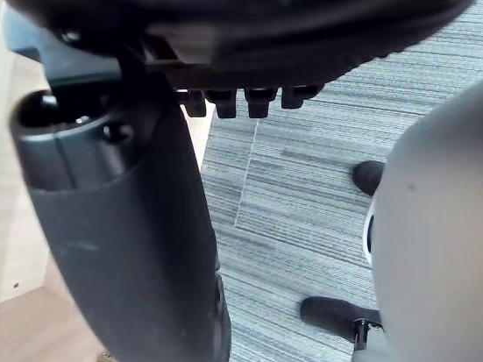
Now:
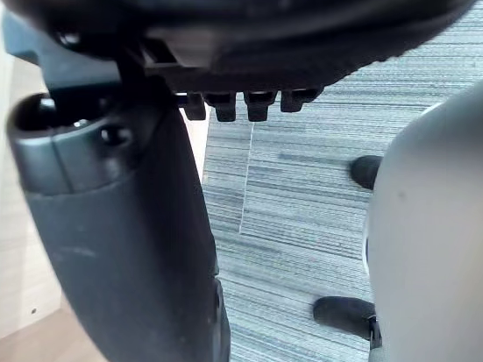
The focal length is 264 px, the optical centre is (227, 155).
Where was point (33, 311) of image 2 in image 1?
[15, 285]
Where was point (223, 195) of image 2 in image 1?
[221, 186]
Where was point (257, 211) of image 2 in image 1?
[254, 206]
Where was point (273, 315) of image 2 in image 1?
[260, 311]
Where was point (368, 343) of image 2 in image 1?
[352, 345]
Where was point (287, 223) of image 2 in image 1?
[283, 220]
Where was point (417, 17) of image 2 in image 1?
on the gripper
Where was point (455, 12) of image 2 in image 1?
on the gripper
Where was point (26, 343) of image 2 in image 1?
[6, 317]
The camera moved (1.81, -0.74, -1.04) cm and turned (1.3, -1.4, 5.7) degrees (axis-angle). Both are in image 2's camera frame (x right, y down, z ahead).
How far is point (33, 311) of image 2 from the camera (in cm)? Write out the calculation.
Match in image 1: (15, 285)
Lens distortion: small
Without the rotation = (15, 285) rotated by (-1.3, 1.4, -5.7) degrees = (37, 310)
Disparity in x = 37 - 33 = 4 px, too small to triangulate
Depth by eye ~ 64.5 cm
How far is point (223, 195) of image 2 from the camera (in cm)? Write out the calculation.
Match in image 1: (221, 186)
Lens distortion: small
Without the rotation = (221, 186) rotated by (-1.3, 1.4, -5.7) degrees = (231, 192)
Disparity in x = 231 - 223 = 8 px, too small to triangulate
Depth by eye ~ 64.5 cm
